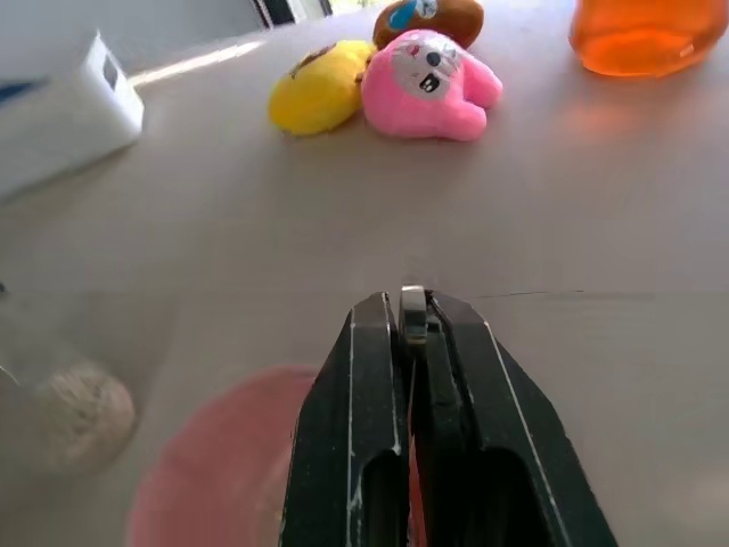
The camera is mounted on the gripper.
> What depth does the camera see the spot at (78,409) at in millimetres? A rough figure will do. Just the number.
251
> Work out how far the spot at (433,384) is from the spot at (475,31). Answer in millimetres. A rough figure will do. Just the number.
392
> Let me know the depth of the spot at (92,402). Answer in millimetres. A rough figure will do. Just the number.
251
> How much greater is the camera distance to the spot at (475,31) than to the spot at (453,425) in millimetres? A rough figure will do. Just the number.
317
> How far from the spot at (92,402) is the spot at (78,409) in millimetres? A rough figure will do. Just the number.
10
